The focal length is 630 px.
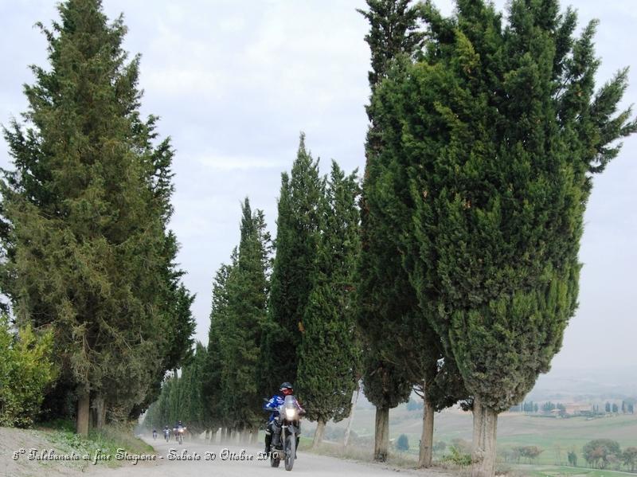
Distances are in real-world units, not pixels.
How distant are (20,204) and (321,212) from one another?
16269 mm

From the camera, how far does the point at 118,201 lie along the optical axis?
17984mm

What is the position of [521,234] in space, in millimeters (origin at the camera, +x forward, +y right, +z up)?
(13070, 4213, 82)

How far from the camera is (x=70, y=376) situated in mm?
17250

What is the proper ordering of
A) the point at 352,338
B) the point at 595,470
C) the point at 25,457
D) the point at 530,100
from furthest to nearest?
the point at 352,338 > the point at 595,470 > the point at 530,100 > the point at 25,457

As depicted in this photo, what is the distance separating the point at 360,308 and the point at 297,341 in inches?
497

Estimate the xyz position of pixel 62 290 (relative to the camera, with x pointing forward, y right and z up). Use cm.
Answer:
(1634, -663, -134)

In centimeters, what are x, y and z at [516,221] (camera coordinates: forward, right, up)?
(1309, 410, 35)

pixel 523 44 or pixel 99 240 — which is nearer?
pixel 523 44

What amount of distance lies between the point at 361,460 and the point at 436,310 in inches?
348

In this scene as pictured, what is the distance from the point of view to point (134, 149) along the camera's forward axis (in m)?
19.4

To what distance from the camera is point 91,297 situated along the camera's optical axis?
56.5 feet

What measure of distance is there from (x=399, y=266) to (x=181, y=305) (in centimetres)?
1761

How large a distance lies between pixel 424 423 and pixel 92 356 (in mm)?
9368

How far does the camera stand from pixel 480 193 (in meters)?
13.7

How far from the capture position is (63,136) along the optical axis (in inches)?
692

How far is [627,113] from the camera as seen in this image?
1447 centimetres

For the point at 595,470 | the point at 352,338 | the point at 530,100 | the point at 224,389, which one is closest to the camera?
the point at 530,100

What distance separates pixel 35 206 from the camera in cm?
1697

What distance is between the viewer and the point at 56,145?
17438 millimetres

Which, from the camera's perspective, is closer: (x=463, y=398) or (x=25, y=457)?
(x=25, y=457)

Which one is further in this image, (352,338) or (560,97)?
(352,338)

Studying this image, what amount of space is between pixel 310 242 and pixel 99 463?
19493 mm
